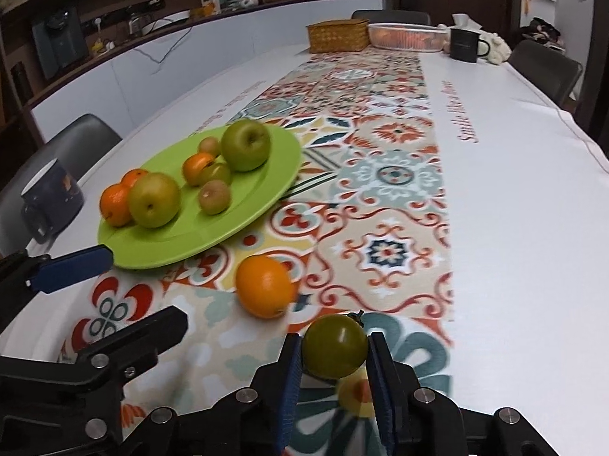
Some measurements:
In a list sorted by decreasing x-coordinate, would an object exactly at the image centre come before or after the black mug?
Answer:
After.
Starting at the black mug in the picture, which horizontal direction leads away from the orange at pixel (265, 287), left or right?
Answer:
Right.
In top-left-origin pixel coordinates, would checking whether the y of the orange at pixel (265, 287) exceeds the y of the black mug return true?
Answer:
Yes.
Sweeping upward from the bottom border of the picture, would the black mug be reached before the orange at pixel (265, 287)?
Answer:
No.
